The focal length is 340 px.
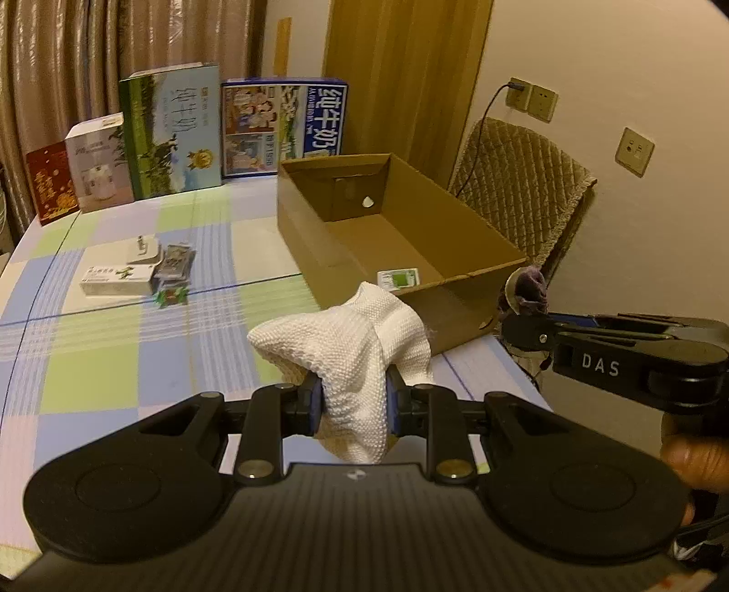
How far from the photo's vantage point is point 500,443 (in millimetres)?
74

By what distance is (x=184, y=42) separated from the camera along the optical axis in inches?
39.86

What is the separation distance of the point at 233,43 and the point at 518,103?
119.1cm

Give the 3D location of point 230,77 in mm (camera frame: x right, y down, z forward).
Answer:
(-563, -953, 1243)

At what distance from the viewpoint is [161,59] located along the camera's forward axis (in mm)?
1028

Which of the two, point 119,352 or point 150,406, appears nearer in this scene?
point 150,406

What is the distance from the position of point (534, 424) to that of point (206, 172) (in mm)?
732

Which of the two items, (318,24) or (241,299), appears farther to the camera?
(318,24)

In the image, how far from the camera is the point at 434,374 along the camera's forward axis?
1.277 feet

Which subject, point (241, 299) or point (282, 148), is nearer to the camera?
point (241, 299)

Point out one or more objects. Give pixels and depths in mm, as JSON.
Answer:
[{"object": "white knitted cloth", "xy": [351, 346], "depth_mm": 133}, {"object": "small green wrapper", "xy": [169, 297], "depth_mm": 423}, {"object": "open cardboard box", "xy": [473, 237], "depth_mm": 450}, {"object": "white medicine box", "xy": [119, 280], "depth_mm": 398}, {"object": "padded chair", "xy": [514, 191], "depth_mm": 809}, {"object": "small green-and-white packet", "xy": [398, 278], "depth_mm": 461}]

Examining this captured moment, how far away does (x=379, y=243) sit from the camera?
23.06 inches

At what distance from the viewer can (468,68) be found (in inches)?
32.98

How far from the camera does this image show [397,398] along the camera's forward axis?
0.108 m

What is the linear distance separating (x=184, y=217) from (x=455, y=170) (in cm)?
86.4

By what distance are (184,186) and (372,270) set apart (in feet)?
1.468

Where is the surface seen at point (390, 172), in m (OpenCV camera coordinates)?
(0.063, -0.213, 0.594)

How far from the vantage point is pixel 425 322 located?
34.4cm
